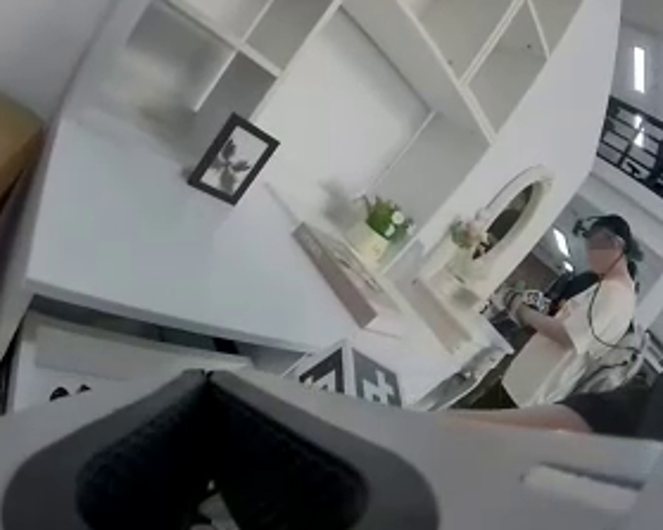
* **depth at the spot at pixel (72, 136) (millimeters):** 401
* **the spot at pixel (521, 13)–the spot at pixel (72, 136) distance (millimeters):** 1142
* **measured depth of the spot at pixel (27, 265) (millimeters):** 214
* **the spot at pixel (169, 350) camera distance (millimeters):** 445
* **true distance the spot at pixel (331, 120) to the spot at pixel (169, 350) (millimeters):** 804
* **the spot at pixel (283, 179) depth estimate (millimeters):** 1049
* **further back: the spot at pixel (331, 120) or the spot at pixel (326, 53):** spot at pixel (331, 120)
